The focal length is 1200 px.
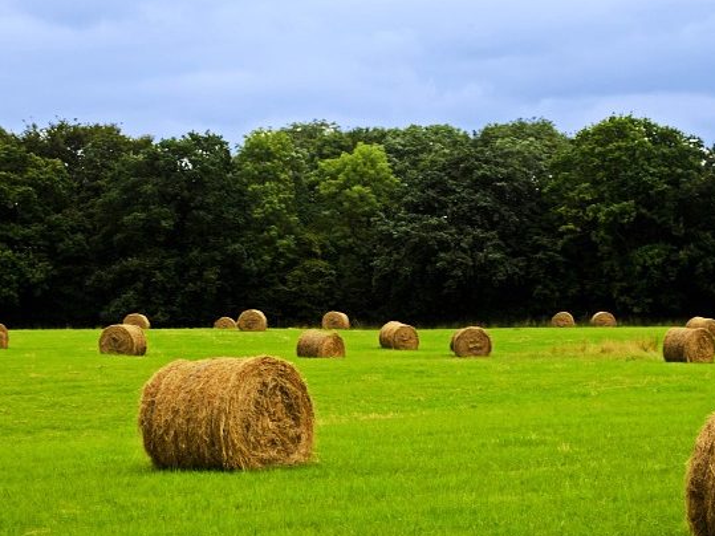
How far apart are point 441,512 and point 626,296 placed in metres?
64.8

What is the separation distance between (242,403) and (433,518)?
4.81 metres

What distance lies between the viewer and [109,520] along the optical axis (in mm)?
13028

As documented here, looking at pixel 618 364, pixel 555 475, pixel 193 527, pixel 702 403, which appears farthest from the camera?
pixel 618 364

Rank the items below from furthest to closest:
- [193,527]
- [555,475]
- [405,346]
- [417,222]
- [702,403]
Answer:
[417,222]
[405,346]
[702,403]
[555,475]
[193,527]

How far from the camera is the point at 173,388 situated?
17197mm

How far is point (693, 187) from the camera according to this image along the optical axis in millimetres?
76213

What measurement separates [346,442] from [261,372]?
295 cm

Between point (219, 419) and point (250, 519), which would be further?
point (219, 419)

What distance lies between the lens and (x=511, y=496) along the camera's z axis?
45.4 feet

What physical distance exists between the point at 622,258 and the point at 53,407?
2229 inches

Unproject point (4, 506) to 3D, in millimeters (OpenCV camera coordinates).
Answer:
(-4134, 2789, 14074)

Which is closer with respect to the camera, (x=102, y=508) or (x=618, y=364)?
(x=102, y=508)

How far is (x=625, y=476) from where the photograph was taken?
1512 centimetres

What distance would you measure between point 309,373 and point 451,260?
145 feet

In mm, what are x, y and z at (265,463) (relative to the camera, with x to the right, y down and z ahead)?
(-1297, 2772, 17044)

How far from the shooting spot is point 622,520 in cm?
1226

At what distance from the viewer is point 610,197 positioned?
7925 cm

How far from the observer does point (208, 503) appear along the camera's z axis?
13.9 m

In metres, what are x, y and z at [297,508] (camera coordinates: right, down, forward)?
(-0.67, 2.69, 13.44)

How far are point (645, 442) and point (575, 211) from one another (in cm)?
6216

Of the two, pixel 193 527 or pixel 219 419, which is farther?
pixel 219 419

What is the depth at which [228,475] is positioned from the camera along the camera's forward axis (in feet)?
53.3
